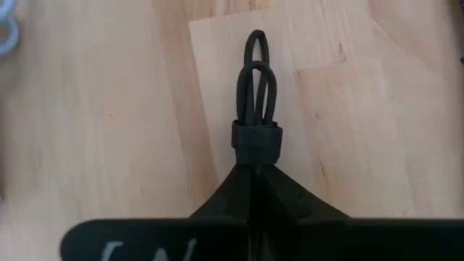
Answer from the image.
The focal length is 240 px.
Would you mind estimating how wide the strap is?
0.018 m
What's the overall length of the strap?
0.064 m
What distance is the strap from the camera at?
0.099 m
